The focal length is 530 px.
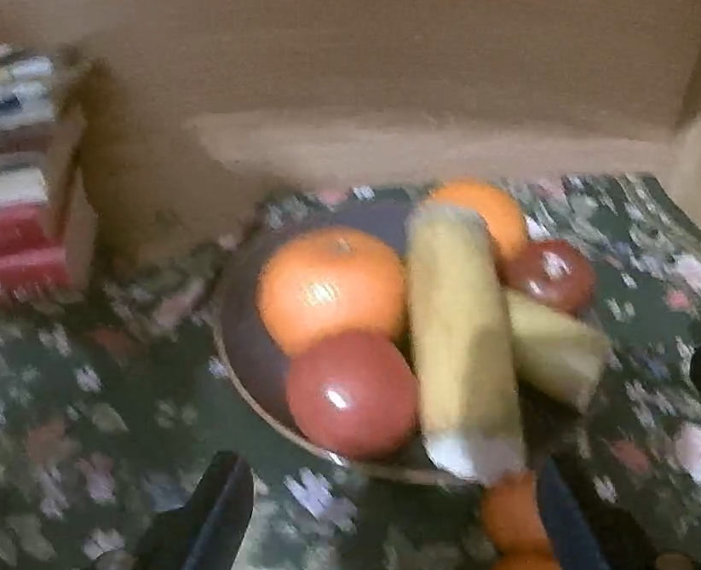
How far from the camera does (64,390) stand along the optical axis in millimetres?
208

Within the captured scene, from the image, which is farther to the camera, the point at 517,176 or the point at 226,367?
the point at 517,176

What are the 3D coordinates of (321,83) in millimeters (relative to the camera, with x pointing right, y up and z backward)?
(-21, 135, -333)

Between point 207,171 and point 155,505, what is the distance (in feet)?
0.771

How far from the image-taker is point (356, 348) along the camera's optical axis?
0.179m

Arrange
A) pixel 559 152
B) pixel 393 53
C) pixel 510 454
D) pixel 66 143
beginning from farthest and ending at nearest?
pixel 559 152
pixel 393 53
pixel 66 143
pixel 510 454

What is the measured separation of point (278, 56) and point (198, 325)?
0.179 m

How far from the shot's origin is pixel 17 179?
0.705 ft

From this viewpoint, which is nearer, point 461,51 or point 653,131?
point 461,51

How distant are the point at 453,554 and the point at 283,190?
0.904 ft

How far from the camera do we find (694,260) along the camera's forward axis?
0.352 m

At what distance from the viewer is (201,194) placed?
358 mm

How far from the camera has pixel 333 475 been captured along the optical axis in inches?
7.80

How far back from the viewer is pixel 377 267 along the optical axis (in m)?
0.215

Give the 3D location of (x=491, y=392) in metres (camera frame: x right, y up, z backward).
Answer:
(0.047, -0.036, -0.168)

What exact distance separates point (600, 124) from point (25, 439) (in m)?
0.471

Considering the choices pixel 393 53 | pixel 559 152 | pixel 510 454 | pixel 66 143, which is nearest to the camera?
pixel 510 454

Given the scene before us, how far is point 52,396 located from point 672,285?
1.249ft

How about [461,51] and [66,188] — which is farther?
[461,51]

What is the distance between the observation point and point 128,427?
0.681 feet

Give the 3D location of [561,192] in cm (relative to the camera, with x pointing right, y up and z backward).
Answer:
(17.1, 7.8, -40.0)

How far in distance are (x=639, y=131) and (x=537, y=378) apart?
0.344m

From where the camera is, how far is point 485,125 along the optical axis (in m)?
0.386
